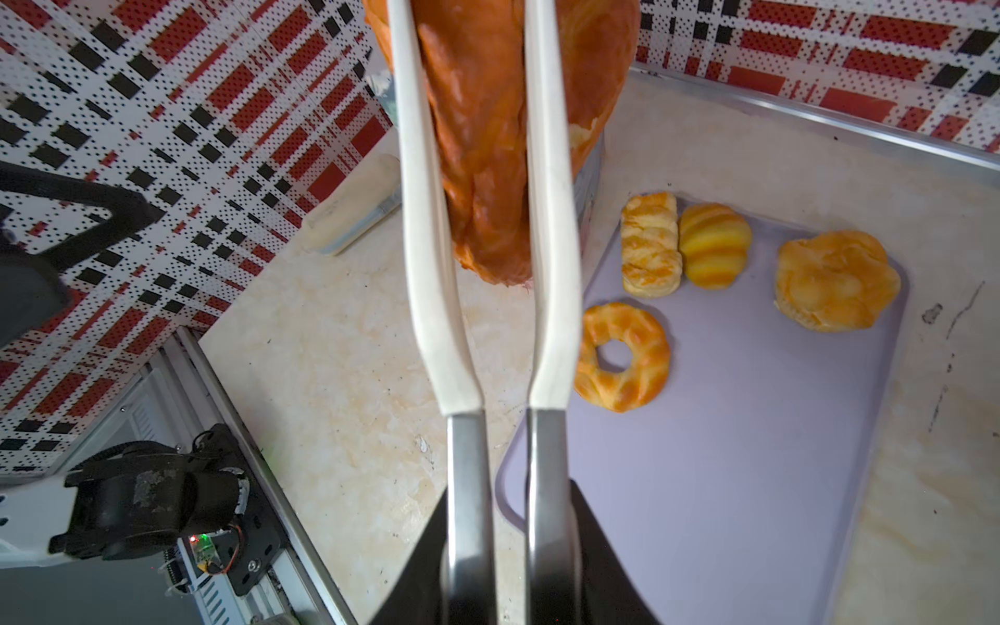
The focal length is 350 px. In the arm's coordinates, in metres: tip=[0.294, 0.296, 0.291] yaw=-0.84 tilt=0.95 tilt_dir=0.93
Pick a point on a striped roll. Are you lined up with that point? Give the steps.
Striped roll: pixel (714, 245)
Going straight down, the gripper lands at: (502, 505)
Offset right in the image: about 0.155 m
Offset up in the image: about 0.203 m
Image right, in the arm's axes = (cos(yaw), sin(yaw)) = (cos(-0.84), sin(-0.84)) = (0.667, -0.745)
Image up, in the arm's axes = (-sin(yaw), cos(yaw)) = (0.745, 0.667)
Move = offset right * image right + offset up * image up = 0.155 * (0.667, -0.745) + 0.203 * (0.745, 0.667) = (0.255, 0.020) m
Target = tip + move = (0.294, 0.296) + (0.255, 0.020) = (0.549, 0.316) m
Length of the move = sqrt(0.255^2 + 0.020^2) = 0.256 m
Lined up (within 0.02 m)? 0.256 >= 0.02, so no
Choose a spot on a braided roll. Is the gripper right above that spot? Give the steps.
Braided roll: pixel (649, 244)
Going straight down, the gripper lands at: (502, 505)
Offset right in the image: about 0.096 m
Offset up in the image: about 0.213 m
Image right, in the arm's axes = (cos(yaw), sin(yaw)) = (cos(-0.84), sin(-0.84)) = (0.667, -0.745)
Image up, in the arm's axes = (-sin(yaw), cos(yaw)) = (0.745, 0.667)
Move = offset right * image right + offset up * image up = 0.096 * (0.667, -0.745) + 0.213 * (0.745, 0.667) = (0.223, 0.071) m
Target = tip + move = (0.294, 0.296) + (0.223, 0.071) = (0.517, 0.367) m
Length of the move = sqrt(0.223^2 + 0.071^2) = 0.234 m
Lined up (within 0.02 m)? 0.234 >= 0.02, so no
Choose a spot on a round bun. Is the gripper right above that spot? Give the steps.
Round bun: pixel (836, 282)
Going straight down, the gripper lands at: (502, 505)
Offset right in the image: about 0.235 m
Offset up in the image: about 0.149 m
Image right, in the arm's axes = (cos(yaw), sin(yaw)) = (cos(-0.84), sin(-0.84)) = (0.667, -0.745)
Image up, in the arm's axes = (-sin(yaw), cos(yaw)) = (0.745, 0.667)
Move = offset right * image right + offset up * image up = 0.235 * (0.667, -0.745) + 0.149 * (0.745, 0.667) = (0.268, -0.076) m
Target = tip + move = (0.294, 0.296) + (0.268, -0.076) = (0.562, 0.220) m
Length of the move = sqrt(0.268^2 + (-0.076)^2) = 0.279 m
Lined up (within 0.02 m)? 0.279 >= 0.02, so no
